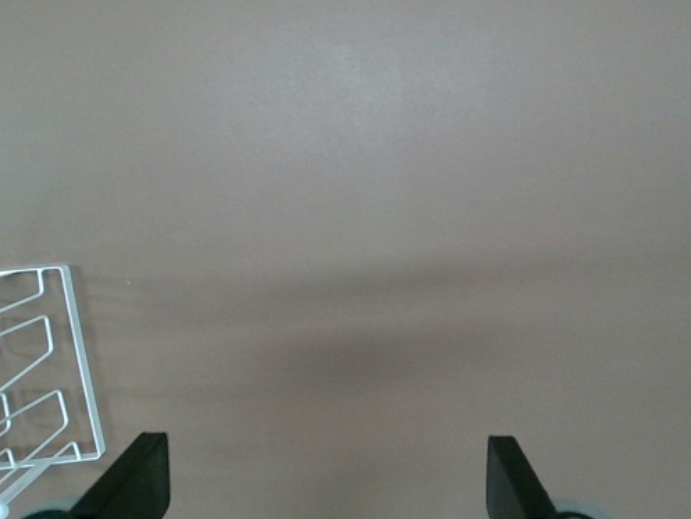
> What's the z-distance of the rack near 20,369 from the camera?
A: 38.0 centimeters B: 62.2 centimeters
B: 62.2 centimeters
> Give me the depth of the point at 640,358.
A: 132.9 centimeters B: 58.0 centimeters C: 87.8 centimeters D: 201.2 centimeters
B: 58.0 centimeters
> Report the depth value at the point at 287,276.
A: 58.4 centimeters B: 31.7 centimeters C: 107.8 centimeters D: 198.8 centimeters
A: 58.4 centimeters
